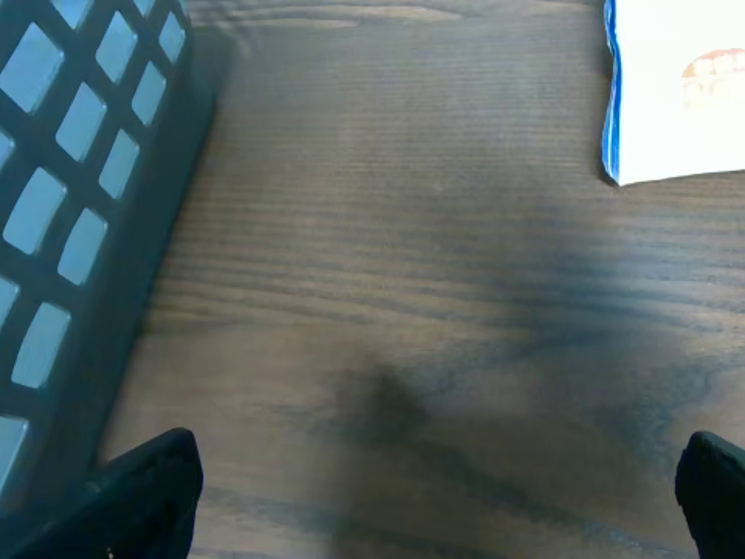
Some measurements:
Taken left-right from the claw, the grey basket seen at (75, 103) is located 12 centimeters left.
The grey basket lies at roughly 16 centimeters from the camera.
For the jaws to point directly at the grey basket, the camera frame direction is up.
